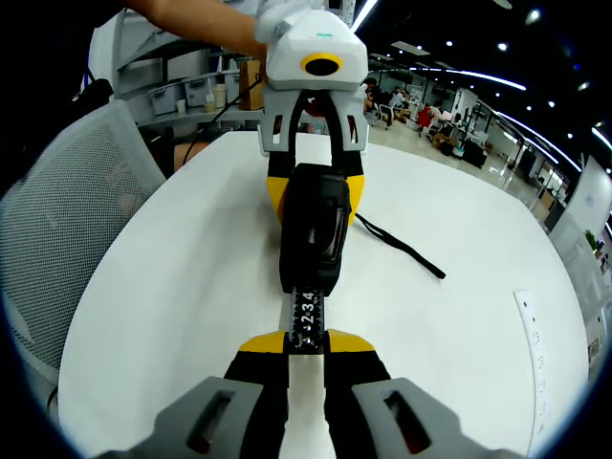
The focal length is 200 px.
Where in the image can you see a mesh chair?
[67,211]

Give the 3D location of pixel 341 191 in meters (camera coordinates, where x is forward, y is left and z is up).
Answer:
(0.151, -0.023, 0.034)

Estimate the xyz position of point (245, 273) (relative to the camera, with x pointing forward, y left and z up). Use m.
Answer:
(0.178, 0.061, -0.034)

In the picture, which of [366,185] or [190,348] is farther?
[366,185]

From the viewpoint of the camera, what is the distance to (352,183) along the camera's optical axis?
0.176 m

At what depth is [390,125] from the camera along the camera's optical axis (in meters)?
4.086

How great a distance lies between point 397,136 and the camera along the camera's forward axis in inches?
140.48

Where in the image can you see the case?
(316,227)

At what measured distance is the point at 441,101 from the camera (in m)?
3.893

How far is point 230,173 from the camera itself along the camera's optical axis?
306 millimetres

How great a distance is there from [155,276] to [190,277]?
4.4cm

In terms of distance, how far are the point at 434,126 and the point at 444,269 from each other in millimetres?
5352

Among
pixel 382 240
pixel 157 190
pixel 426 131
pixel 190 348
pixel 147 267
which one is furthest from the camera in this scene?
pixel 426 131

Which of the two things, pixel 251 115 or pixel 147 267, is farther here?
pixel 251 115

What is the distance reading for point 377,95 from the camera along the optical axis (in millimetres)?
3873

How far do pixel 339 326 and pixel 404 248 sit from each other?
0.405ft

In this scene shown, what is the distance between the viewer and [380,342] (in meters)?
0.143

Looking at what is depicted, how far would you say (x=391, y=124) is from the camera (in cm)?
415.3

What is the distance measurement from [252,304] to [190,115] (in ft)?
3.859
